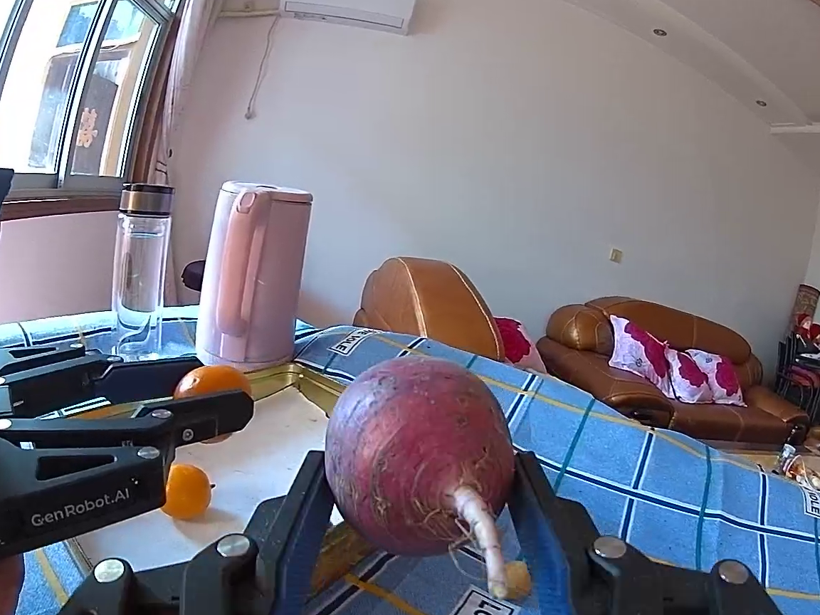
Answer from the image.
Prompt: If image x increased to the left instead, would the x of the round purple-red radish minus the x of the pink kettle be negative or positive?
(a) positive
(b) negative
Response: (b) negative

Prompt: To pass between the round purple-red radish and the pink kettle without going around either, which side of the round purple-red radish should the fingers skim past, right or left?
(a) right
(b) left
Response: (b) left

